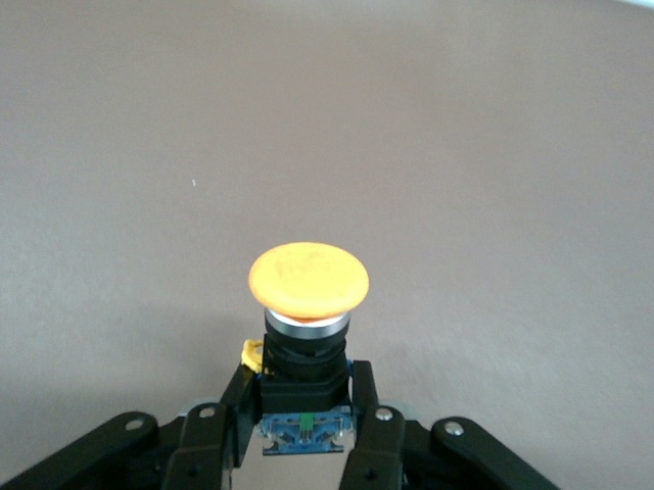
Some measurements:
(1) distance camera the button at pixel x=307, y=282
[millimeters] Roughly is fine. Reply in plain English.
Solution: Somewhere near 123 millimetres.
(2) Find the distance between the spot at pixel x=492, y=453 and the camera. [millimeters] Roughly is fine. Reply in plain English.
Solution: Roughly 99 millimetres.
(3) What's the camera depth reading for the spot at pixel x=222, y=316? [millimeters] Roughly is fine. Reply in plain English.
Solution: Maybe 258 millimetres.
(4) Which is closer to where the photo was taken from, the spot at pixel x=525, y=250 or the spot at pixel x=276, y=438? Reply in plain English.
Solution: The spot at pixel x=276, y=438 is in front.
(5) Which is farther away in this picture, the spot at pixel x=19, y=239 or the spot at pixel x=446, y=91? Reply in plain English.
Solution: I think the spot at pixel x=446, y=91.
(6) Where along the depth axis is the spot at pixel x=405, y=201, counting from the camera? [millimeters] Roughly is fine. Reply in plain English.
Solution: The camera is 301 millimetres from the spot at pixel x=405, y=201.
